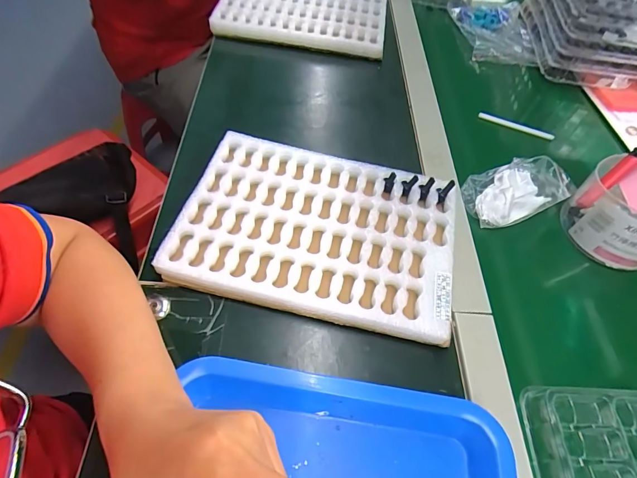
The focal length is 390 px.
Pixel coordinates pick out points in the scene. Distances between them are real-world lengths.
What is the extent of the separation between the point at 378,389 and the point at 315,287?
0.336 ft

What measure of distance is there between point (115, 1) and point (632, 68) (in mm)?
1006

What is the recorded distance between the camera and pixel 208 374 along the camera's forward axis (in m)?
0.295

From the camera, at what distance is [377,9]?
2.085 ft

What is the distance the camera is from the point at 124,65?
939 mm

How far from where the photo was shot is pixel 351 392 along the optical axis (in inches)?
11.74

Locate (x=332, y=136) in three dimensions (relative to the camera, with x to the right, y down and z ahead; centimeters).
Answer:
(1.8, -13.6, 51.2)

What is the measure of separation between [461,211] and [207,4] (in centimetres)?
69.5

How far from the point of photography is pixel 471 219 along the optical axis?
45.2 cm

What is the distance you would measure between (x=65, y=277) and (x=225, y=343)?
0.452 feet

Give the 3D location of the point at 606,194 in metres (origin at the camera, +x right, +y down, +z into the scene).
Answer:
(0.302, -0.047, 0.406)

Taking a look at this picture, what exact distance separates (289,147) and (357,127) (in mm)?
133

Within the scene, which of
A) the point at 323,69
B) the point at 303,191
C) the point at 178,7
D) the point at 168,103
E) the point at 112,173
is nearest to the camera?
the point at 303,191

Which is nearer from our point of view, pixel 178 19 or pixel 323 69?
pixel 323 69

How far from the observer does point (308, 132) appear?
1.631 feet

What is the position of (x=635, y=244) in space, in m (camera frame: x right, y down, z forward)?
(0.323, 0.005, 0.395)

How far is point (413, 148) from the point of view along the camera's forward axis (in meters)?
0.553

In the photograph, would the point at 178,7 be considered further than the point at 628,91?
Yes

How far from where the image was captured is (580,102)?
2.100ft

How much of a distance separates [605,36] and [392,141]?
0.348 m

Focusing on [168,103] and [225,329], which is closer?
[225,329]

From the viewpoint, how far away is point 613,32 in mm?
561

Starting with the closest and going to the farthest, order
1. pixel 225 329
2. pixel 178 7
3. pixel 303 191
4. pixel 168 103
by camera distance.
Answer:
1. pixel 225 329
2. pixel 303 191
3. pixel 178 7
4. pixel 168 103
